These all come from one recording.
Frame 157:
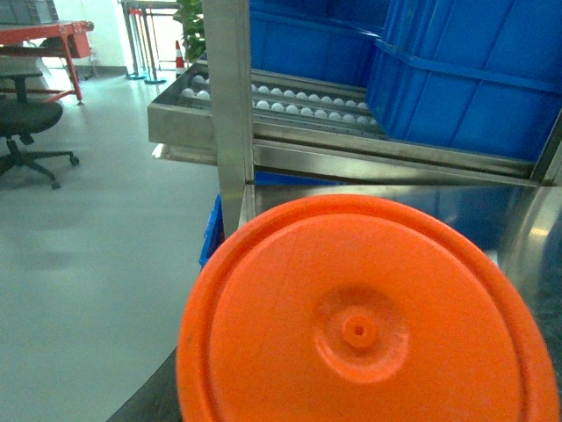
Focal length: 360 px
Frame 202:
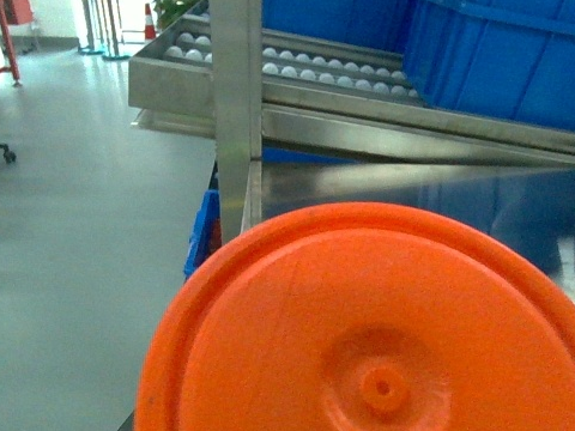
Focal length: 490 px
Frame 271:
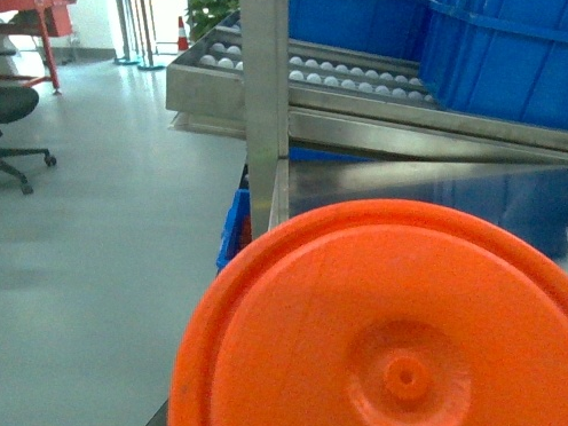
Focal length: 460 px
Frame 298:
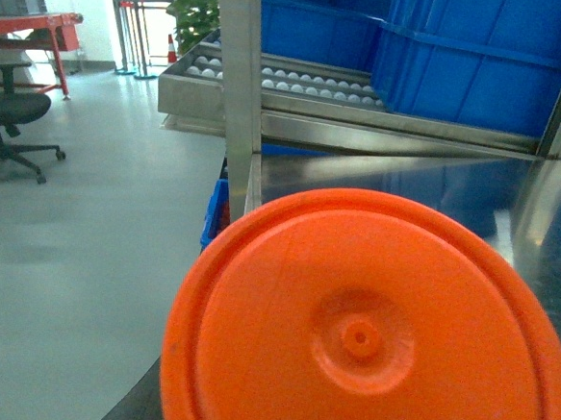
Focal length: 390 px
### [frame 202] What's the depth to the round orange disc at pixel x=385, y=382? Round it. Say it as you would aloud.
Seven centimetres

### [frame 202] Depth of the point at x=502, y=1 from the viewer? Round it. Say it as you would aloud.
Seventy-two centimetres

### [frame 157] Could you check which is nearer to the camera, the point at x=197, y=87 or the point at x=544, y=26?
The point at x=544, y=26

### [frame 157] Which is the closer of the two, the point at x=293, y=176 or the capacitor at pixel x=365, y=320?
The capacitor at pixel x=365, y=320

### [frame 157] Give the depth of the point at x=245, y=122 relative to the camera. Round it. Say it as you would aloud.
Sixty centimetres

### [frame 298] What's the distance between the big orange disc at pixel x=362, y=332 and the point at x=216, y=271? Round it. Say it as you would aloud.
Three centimetres

